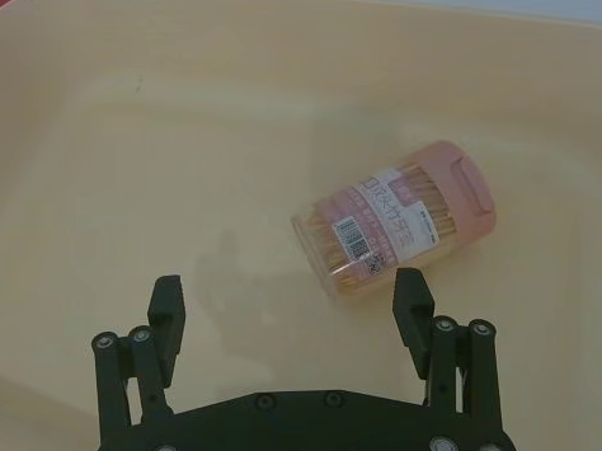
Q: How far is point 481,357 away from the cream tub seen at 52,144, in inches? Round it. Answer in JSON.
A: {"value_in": 11}
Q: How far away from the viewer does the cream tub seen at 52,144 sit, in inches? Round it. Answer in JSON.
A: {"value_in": 12}
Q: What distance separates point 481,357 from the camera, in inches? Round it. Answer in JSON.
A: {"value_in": 6}
